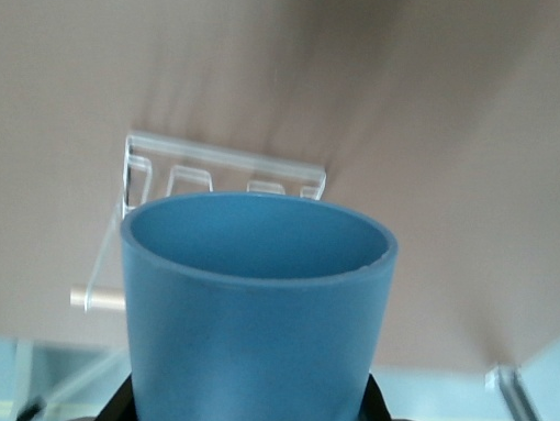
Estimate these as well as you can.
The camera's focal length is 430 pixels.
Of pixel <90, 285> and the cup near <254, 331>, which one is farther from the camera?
pixel <90, 285>
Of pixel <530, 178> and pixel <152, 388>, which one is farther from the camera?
pixel <530, 178>
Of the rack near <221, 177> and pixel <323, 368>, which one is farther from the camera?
rack near <221, 177>
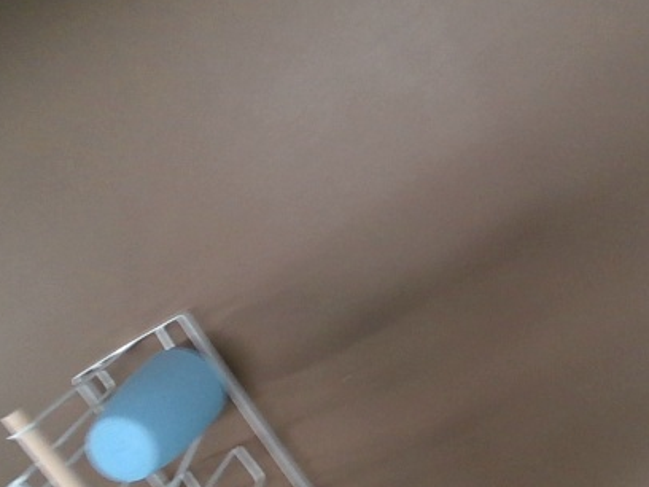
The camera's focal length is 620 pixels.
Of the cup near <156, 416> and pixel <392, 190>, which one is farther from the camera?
pixel <392, 190>
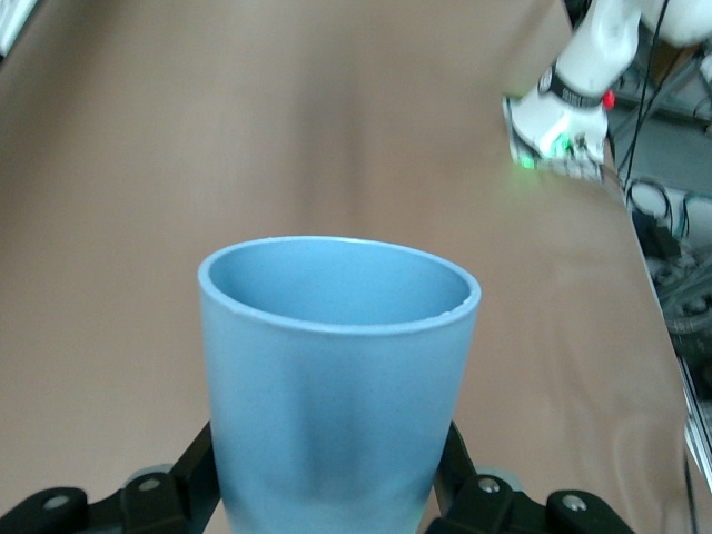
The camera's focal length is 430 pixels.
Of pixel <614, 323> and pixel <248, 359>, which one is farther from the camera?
pixel <614, 323>
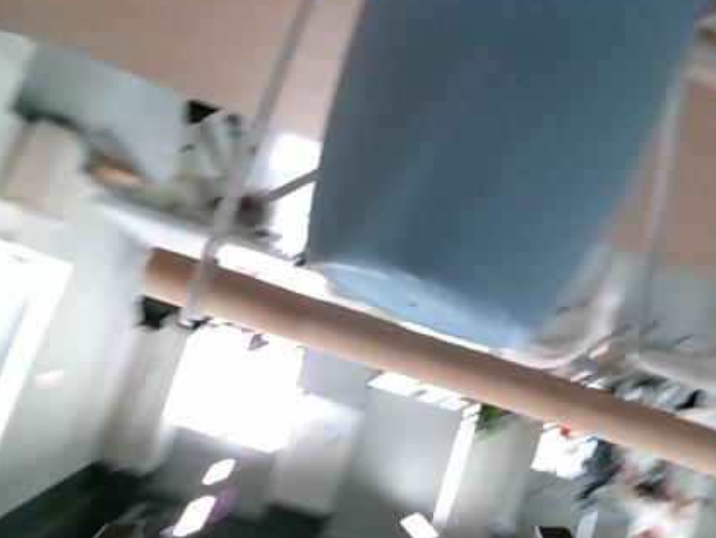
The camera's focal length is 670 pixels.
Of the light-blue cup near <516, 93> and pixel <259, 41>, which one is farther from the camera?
pixel <259, 41>
